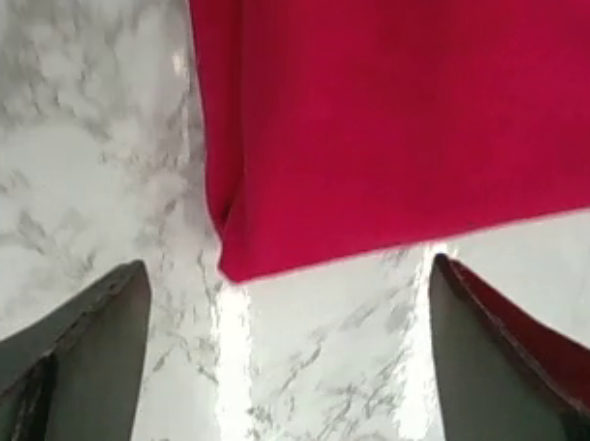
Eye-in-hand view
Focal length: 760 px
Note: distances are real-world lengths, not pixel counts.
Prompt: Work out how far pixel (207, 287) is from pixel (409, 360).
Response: approximately 0.090 m

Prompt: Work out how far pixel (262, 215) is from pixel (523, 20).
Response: approximately 0.086 m

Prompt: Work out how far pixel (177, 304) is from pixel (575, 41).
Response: approximately 0.135 m

